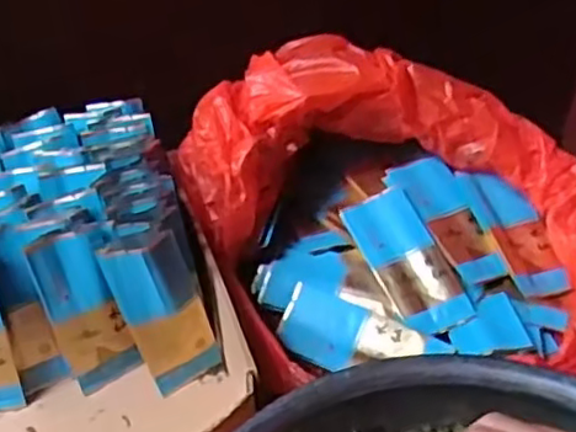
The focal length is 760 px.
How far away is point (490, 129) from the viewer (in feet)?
2.05

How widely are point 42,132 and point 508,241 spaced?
15.56 inches

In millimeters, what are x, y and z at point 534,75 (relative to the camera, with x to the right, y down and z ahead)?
(362, -206, 1154)

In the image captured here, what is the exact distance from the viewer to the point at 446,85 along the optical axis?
62.3cm

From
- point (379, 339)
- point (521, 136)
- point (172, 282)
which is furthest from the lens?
point (521, 136)

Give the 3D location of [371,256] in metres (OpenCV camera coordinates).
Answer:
(0.067, 0.033, 0.619)

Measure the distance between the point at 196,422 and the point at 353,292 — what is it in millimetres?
160

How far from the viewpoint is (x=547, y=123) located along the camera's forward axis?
115.9cm

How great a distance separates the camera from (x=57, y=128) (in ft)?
2.08

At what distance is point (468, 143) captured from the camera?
635mm

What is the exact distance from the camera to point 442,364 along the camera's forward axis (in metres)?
0.46

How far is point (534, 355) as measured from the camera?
1.856ft

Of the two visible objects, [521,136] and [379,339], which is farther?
[521,136]

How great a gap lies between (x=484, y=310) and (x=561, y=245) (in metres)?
0.08

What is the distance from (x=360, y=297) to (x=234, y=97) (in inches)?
7.47

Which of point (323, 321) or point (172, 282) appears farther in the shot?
point (323, 321)

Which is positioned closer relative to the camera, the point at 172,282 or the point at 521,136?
the point at 172,282

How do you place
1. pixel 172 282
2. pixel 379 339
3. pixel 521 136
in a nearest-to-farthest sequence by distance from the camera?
pixel 172 282 < pixel 379 339 < pixel 521 136

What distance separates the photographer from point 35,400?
560mm

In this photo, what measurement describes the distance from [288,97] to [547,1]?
0.64 m

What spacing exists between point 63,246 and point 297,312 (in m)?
0.19

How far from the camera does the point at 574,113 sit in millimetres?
1130

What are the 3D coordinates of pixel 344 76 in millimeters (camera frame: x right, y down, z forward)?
(43, -107, 597)
